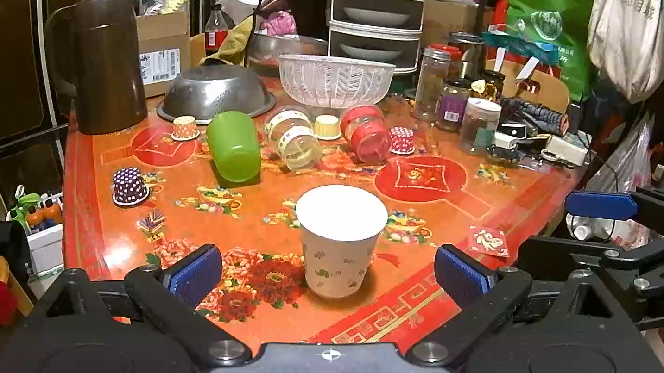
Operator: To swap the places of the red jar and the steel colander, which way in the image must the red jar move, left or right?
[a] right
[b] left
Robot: [b] left
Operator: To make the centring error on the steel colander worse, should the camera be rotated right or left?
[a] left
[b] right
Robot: [b] right
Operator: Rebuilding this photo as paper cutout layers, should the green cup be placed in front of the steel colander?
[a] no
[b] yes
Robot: [b] yes
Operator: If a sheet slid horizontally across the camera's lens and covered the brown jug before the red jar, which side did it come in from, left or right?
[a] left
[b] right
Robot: [a] left
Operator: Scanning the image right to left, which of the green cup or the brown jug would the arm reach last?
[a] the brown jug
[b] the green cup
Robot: [a] the brown jug
